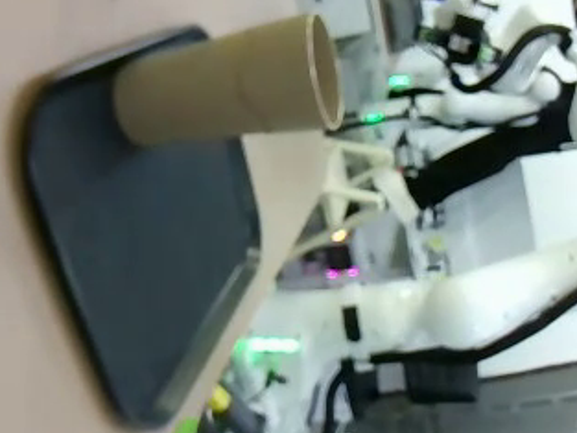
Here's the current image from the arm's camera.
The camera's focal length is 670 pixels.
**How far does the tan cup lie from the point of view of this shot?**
Roughly 0.455 m from the viewpoint.

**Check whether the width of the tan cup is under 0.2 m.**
yes

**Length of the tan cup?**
It's 0.173 m long.

